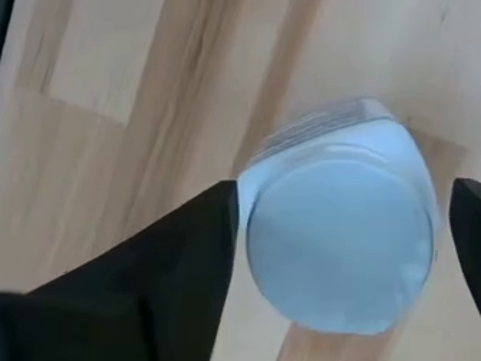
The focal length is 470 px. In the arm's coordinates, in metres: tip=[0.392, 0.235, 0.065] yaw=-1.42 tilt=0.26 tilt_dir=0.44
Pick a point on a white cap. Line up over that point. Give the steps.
White cap: pixel (338, 240)
Spot straight below the gripper: (347, 201)
Error right in the image ≈ -0.002 m
Error up in the image ≈ -0.003 m
Image right, in the arm's axes = (cos(yaw), sin(yaw)) = (cos(-1.42), sin(-1.42)) = (0.150, -0.989)
Image up, in the arm's axes = (-sin(yaw), cos(yaw)) = (0.989, 0.150)
Move = error right · image right + error up · image up = -0.002 · (0.150, -0.989) + (-0.003) · (0.989, 0.150) = (-0.003, 0.002) m
New position = tip + move = (0.392, 0.235) + (-0.003, 0.002) = (0.389, 0.237) m
Distance to move = √((-0.003)² + 0.002²) = 0.004 m
Already lined up (within 0.02 m)? 0.004 < 0.02, so yes
